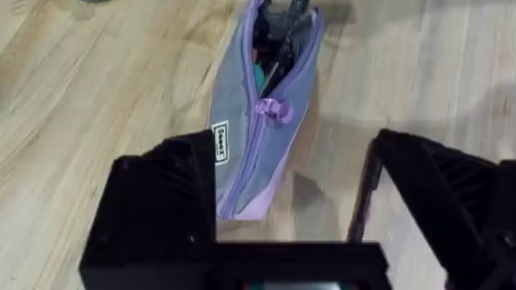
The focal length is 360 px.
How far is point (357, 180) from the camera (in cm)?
37.9
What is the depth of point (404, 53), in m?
0.439
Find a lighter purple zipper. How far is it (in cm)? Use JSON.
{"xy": [228, 210], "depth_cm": 32.7}
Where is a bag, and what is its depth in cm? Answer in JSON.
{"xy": [254, 124], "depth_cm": 30.1}
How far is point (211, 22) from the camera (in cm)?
44.5
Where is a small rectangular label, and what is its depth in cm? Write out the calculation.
Pixel: (223, 153)
Edge pixels: (219, 123), (223, 164)
Span in the image = √((223 - 219)² + (164 - 123)²) = 41 px
Real span ≈ 3.9 cm
Depth = focal length · real span / span in the image = 360 · 3.9 / 41 = 34.2 cm
